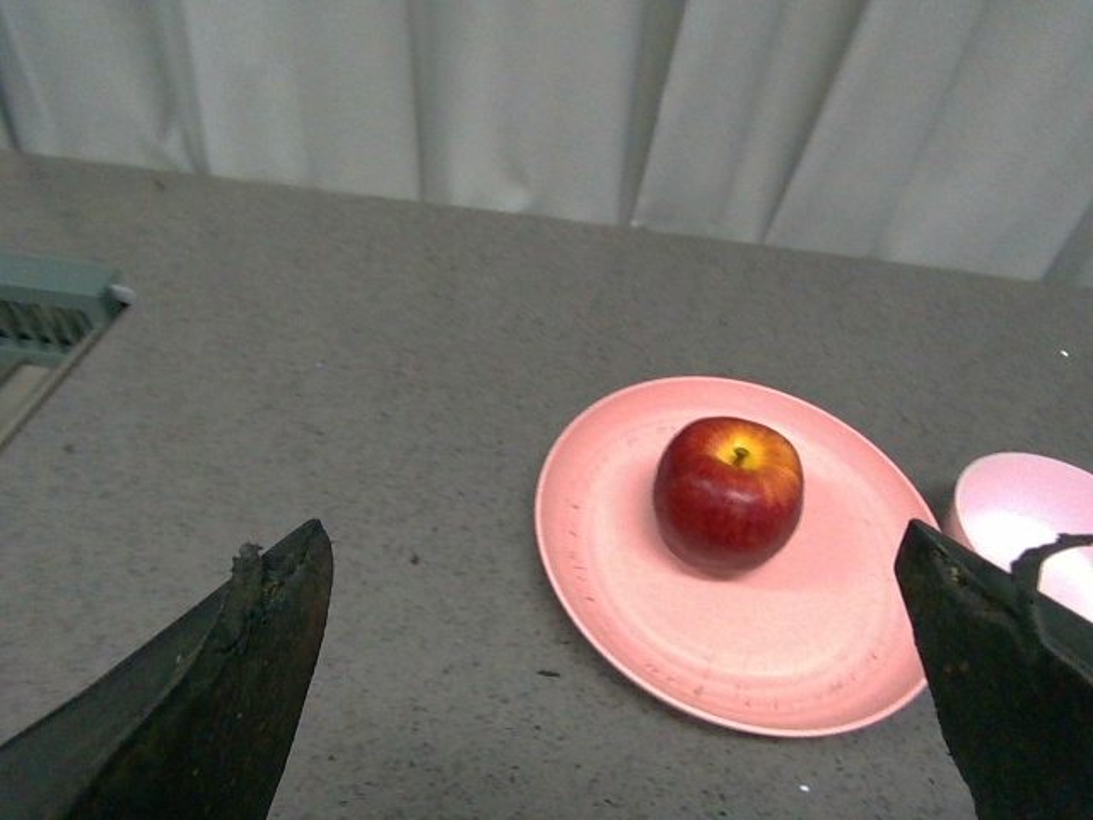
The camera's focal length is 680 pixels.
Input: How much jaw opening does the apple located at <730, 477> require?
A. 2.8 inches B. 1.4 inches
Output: A. 2.8 inches
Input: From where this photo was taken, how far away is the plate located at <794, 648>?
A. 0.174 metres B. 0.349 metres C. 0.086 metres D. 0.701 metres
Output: B. 0.349 metres
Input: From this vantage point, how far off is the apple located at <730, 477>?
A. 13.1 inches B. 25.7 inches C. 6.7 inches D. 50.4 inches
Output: A. 13.1 inches
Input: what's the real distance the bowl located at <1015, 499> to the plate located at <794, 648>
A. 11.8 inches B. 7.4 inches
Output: B. 7.4 inches
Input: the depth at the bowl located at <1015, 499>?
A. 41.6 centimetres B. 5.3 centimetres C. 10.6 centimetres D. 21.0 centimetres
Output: A. 41.6 centimetres
